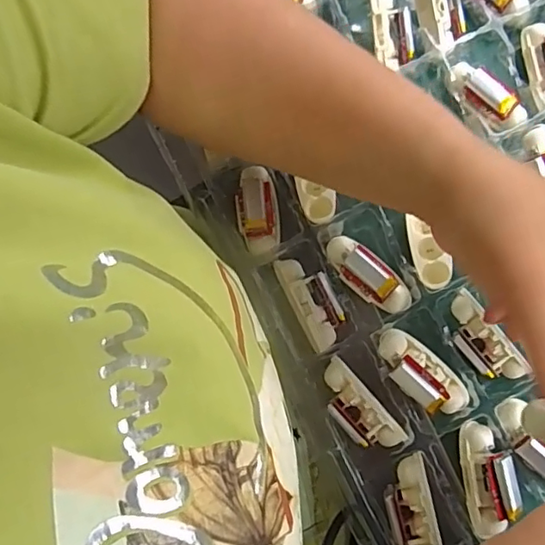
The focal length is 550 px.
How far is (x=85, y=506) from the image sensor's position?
0.20m

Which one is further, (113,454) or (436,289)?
(436,289)

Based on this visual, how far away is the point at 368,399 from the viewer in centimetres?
31.8

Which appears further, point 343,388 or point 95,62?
point 343,388

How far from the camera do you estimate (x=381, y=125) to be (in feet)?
0.80

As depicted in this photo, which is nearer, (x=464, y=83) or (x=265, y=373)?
(x=265, y=373)

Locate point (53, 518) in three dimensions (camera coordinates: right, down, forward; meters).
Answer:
(-0.071, 0.082, 0.191)

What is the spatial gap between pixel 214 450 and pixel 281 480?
0.04 m

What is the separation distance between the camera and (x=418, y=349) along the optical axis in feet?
1.08

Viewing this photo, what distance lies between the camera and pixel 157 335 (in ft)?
0.70

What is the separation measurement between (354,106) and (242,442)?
15.7cm

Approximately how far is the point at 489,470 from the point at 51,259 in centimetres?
24.8

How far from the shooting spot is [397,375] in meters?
0.32

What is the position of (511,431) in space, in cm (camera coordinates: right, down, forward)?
(14.2, 9.5, 30.7)

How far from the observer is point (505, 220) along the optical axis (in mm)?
211

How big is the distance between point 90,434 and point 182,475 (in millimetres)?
41

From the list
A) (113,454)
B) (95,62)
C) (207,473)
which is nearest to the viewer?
(113,454)

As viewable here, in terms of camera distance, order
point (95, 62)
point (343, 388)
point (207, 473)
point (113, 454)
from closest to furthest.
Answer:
point (113, 454) → point (207, 473) → point (95, 62) → point (343, 388)

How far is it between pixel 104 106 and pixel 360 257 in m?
0.16

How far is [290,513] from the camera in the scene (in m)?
0.25

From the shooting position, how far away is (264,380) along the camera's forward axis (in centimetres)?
25.5

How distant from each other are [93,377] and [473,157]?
0.17m

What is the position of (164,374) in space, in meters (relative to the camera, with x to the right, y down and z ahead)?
(-0.040, 0.040, 0.217)
